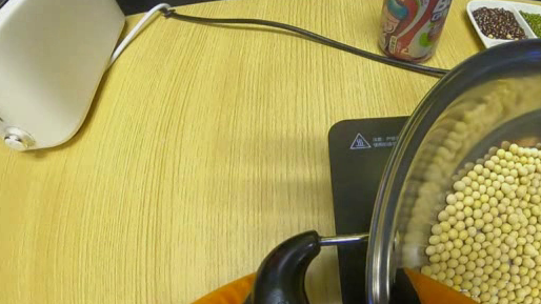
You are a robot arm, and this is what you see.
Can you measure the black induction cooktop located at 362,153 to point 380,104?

7.9 centimeters

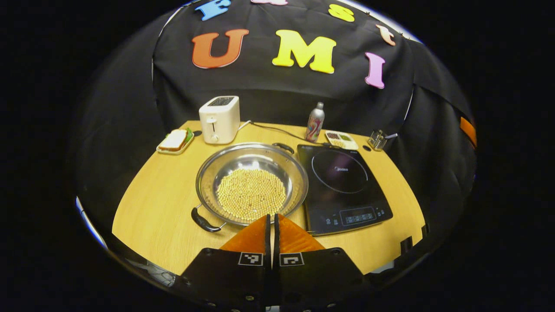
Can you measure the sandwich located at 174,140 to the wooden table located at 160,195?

25.2 centimeters

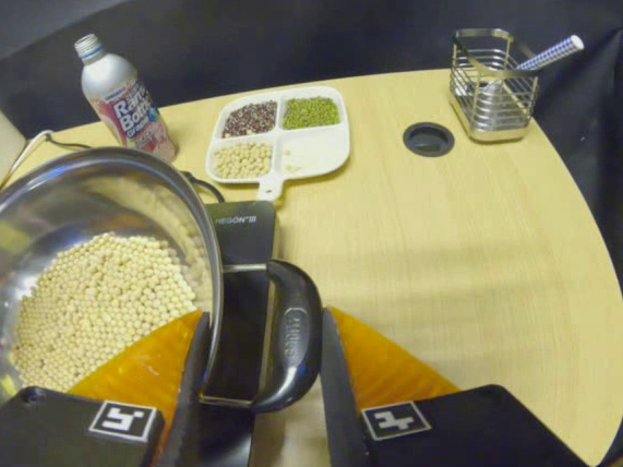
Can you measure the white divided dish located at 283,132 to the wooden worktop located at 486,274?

25.7 centimeters

